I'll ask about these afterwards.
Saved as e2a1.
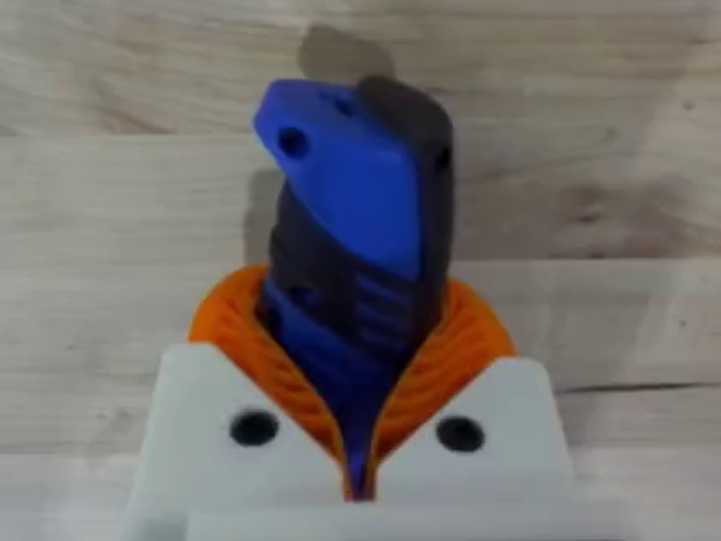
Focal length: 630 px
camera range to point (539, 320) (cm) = 24
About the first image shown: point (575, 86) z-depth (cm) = 20
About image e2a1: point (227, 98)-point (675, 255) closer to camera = point (227, 98)
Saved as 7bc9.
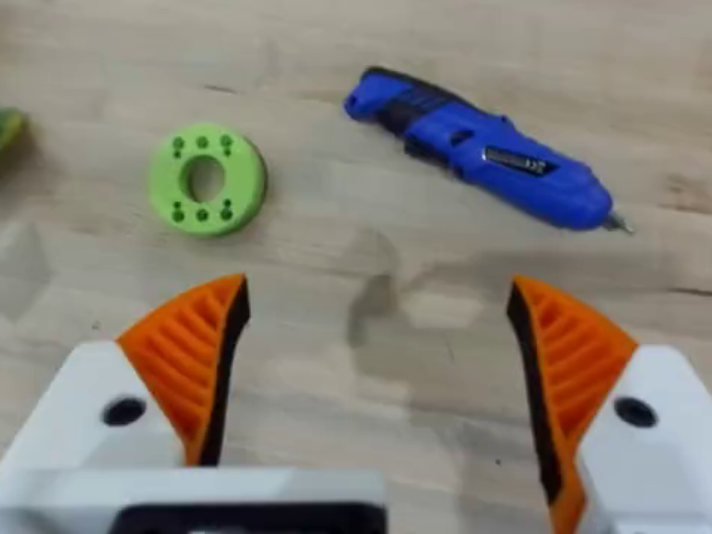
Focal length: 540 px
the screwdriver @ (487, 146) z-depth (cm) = 38
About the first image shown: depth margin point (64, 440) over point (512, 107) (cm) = 6
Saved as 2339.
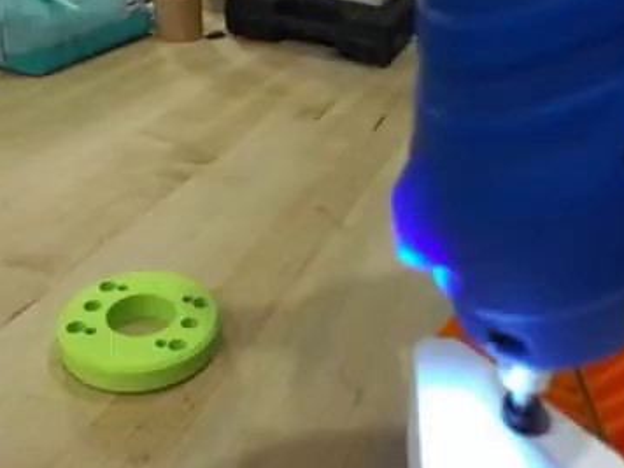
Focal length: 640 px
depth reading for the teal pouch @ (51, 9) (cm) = 71
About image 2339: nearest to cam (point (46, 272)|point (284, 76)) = point (46, 272)
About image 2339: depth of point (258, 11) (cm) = 87
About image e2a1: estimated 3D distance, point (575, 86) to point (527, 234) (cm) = 5
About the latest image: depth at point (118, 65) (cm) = 77
